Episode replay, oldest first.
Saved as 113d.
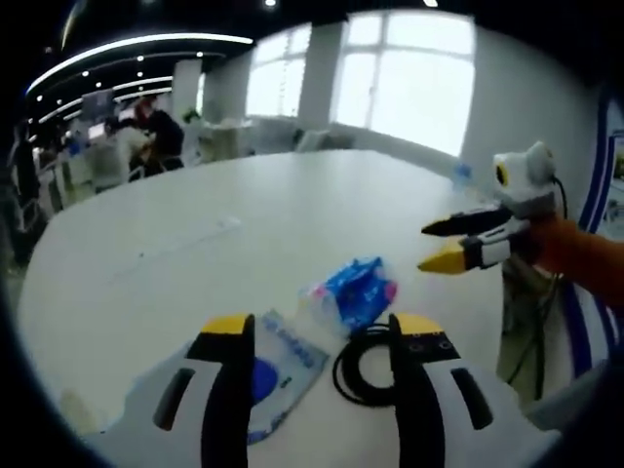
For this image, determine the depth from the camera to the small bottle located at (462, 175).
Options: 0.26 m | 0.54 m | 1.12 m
1.12 m
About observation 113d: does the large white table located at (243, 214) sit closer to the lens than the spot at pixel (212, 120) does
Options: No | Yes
Yes
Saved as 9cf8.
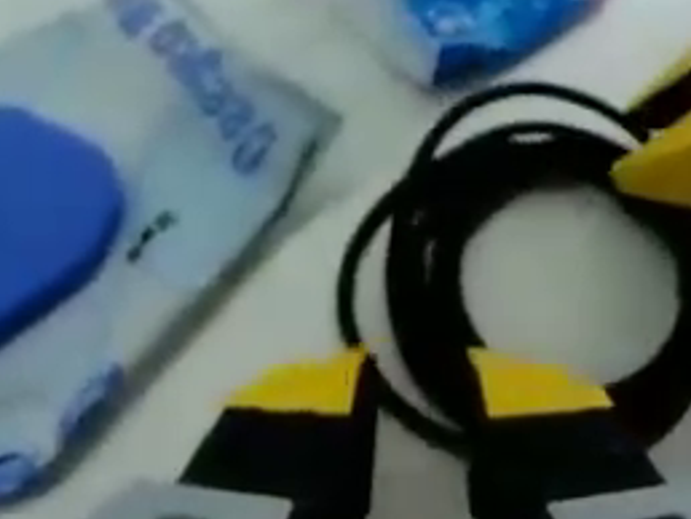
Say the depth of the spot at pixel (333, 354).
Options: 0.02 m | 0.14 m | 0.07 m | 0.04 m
0.14 m
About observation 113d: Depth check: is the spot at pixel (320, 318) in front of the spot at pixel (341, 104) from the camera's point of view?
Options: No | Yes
Yes
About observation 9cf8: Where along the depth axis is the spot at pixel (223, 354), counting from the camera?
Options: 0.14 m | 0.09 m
0.14 m
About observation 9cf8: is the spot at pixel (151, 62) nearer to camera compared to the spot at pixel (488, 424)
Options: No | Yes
No
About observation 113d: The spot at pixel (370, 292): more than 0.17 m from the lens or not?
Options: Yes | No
Yes
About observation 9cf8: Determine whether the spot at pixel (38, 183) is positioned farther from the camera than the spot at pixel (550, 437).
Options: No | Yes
Yes
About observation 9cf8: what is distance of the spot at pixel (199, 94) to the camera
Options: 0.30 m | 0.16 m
0.16 m
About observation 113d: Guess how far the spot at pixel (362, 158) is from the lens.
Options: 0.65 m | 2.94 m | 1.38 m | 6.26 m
1.38 m
